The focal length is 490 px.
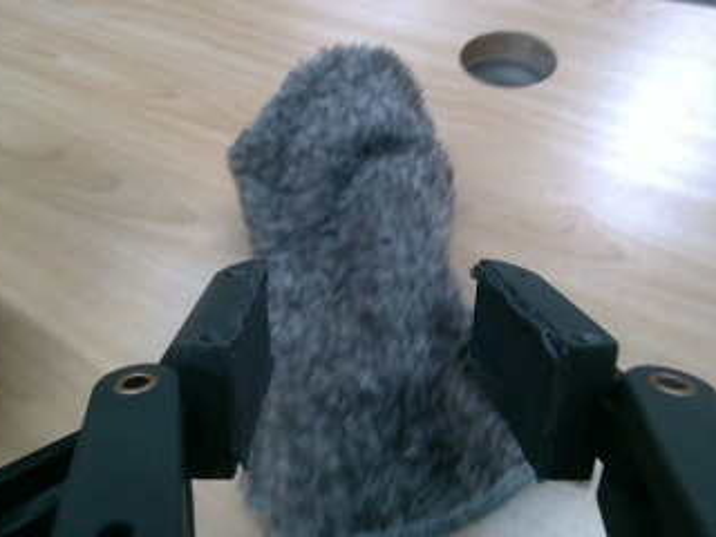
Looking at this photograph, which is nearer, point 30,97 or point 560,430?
point 560,430

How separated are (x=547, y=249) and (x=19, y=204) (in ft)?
0.789

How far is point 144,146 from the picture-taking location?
9.49 inches

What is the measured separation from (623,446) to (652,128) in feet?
0.688

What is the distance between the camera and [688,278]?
0.608 ft

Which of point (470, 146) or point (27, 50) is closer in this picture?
point (470, 146)

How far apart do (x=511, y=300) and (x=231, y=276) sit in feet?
0.176

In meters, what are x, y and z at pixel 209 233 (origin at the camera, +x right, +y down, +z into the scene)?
(-0.065, -0.015, 0.208)

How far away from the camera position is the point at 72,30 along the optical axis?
30.6 cm

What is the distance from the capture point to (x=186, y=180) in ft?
0.743

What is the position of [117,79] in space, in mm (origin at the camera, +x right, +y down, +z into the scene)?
(-140, -110, 274)

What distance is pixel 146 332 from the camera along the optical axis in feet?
0.603

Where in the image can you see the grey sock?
[363,336]

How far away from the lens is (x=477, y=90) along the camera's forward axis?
24.9 centimetres

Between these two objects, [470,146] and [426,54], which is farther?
[426,54]

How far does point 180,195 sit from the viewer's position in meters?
0.221

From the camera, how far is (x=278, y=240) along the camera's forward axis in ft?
0.530

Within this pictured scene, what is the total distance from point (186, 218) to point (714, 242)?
0.215 m
